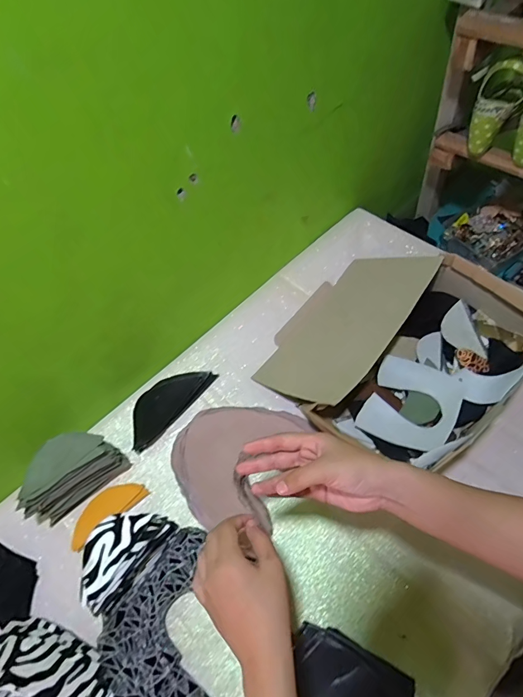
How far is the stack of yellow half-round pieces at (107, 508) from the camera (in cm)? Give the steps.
Endpoints: (71, 546), (144, 486)
Actual size ≈ 13.3 cm
Size in pixels = √((144 - 71)² + (546 - 486)²) = 94 px
Focal length ≈ 410 px
Distance = focal length × actual size / size in pixels = 410 × 13.3 / 94 = 58.0 cm
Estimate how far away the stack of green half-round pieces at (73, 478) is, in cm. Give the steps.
Endpoints: (17, 509), (108, 442)
Actual size ≈ 15.4 cm
Size in pixels = √((108 - 17)² + (509 - 442)²) = 113 px
Distance = focal length × actual size / size in pixels = 410 × 15.4 / 113 = 55.9 cm
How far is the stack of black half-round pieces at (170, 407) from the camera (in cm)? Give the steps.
Endpoints: (210, 372), (133, 451)
Actual size ≈ 17.7 cm
Size in pixels = √((210 - 133)² + (451 - 372)²) = 110 px
Distance = focal length × actual size / size in pixels = 410 × 17.7 / 110 = 66.0 cm
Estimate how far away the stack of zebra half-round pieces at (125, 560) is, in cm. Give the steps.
Endpoints: (162, 515), (84, 606)
Actual size ≈ 14.9 cm
Size in pixels = √((162 - 84)² + (606 - 515)²) = 120 px
Distance = focal length × actual size / size in pixels = 410 × 14.9 / 120 = 50.9 cm
